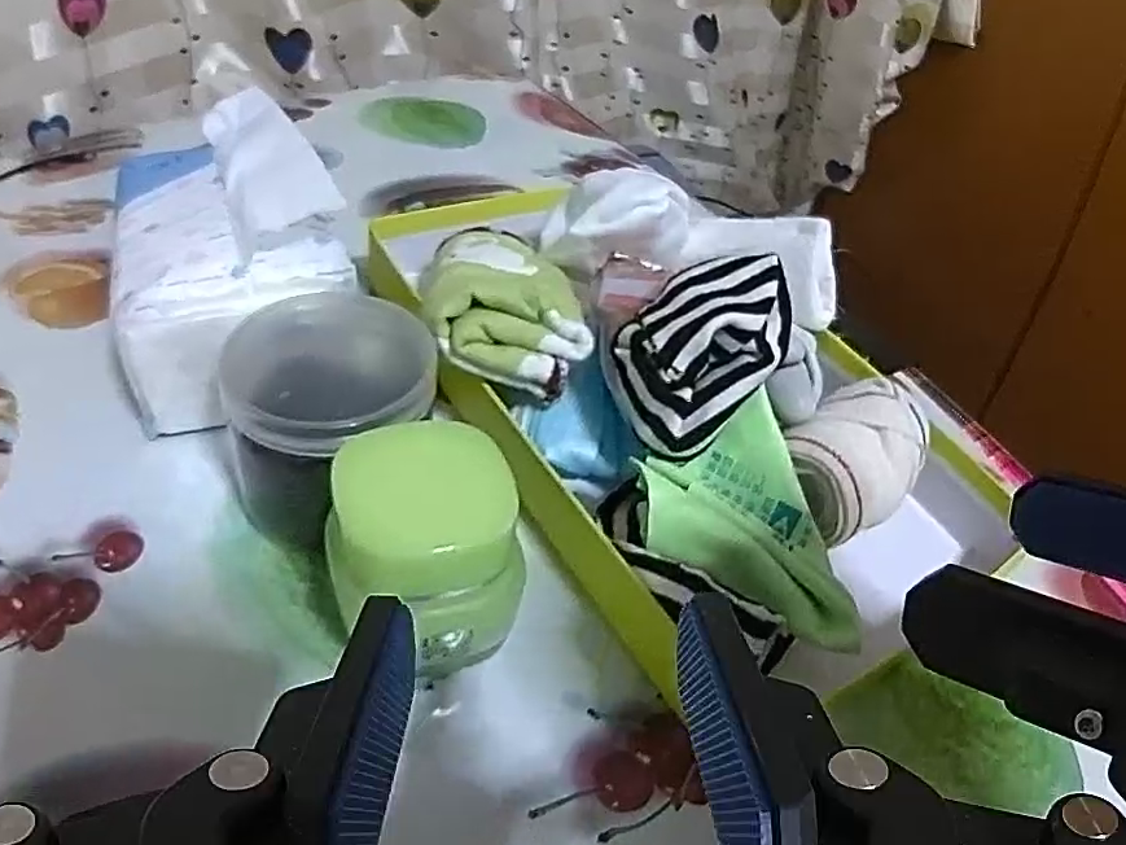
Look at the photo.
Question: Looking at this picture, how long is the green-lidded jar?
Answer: 73 mm

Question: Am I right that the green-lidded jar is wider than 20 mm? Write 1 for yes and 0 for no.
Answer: 1

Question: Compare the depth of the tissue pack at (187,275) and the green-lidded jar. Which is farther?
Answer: the tissue pack

